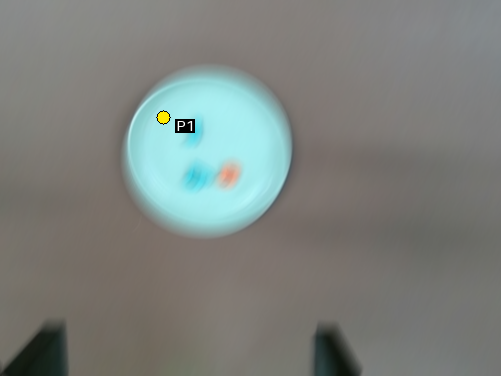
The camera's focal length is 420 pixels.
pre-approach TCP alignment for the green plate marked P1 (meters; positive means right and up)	(-0.056, 0.099)
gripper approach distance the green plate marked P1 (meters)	0.367
